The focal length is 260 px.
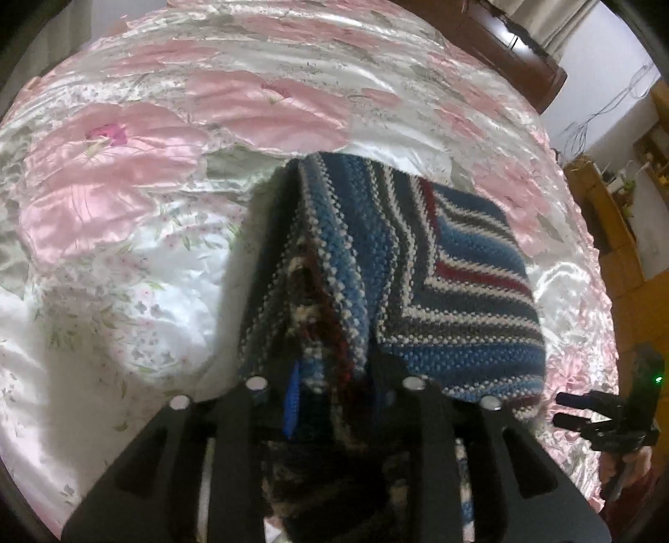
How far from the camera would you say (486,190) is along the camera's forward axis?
1.224 feet

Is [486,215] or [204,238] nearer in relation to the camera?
[204,238]

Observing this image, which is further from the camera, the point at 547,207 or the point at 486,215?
the point at 547,207

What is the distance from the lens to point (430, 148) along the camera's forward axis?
13.17 inches

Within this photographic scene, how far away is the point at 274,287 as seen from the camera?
0.448 ft

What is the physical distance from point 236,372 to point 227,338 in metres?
0.021

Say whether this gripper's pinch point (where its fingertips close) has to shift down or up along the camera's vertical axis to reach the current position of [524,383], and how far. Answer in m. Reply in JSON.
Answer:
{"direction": "down", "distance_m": 0.039}

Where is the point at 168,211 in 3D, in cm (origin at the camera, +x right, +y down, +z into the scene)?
(-11.5, -4.4, 14.6)

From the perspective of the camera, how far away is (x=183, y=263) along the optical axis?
0.459 ft

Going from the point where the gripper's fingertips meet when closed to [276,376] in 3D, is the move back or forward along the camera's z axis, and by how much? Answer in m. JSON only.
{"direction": "back", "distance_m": 0.051}

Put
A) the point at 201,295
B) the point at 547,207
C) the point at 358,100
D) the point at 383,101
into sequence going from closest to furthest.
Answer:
1. the point at 201,295
2. the point at 358,100
3. the point at 383,101
4. the point at 547,207

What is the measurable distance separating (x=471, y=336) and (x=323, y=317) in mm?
96

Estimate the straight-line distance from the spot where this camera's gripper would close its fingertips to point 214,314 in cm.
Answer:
7.3

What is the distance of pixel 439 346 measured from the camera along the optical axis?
13.1cm

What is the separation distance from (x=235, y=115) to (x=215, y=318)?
7.82 inches

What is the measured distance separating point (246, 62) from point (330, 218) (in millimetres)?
321

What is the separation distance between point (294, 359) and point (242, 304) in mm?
76

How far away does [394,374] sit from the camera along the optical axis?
3.24 inches

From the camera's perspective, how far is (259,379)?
0.077m

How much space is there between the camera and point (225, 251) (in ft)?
0.511

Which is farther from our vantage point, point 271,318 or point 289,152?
point 289,152

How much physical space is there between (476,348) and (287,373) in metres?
0.116

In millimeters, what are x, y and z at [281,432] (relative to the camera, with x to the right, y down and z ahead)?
(-15, 43, 60)

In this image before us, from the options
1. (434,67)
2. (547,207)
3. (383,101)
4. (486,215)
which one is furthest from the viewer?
(434,67)

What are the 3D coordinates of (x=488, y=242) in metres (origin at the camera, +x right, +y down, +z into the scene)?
(0.129, -0.028, 0.190)

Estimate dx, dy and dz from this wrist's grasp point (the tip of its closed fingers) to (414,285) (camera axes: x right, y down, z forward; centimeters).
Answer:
(4.6, -2.9, 1.5)

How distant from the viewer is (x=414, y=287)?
14.4cm
